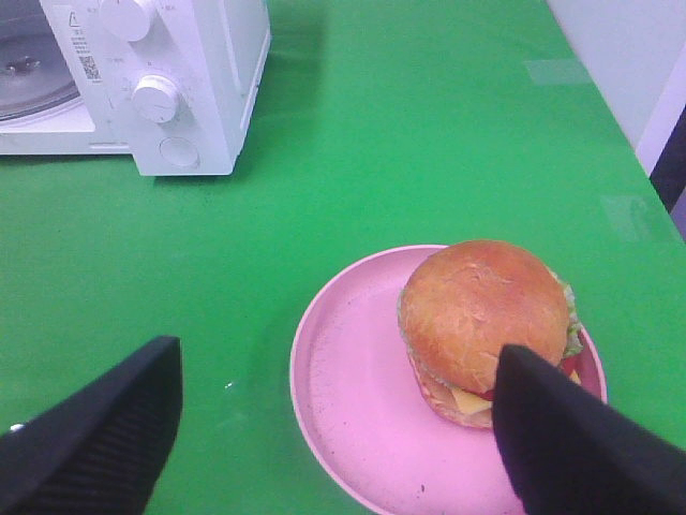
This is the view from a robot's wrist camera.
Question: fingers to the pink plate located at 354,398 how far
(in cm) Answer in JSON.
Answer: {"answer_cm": 26.1}

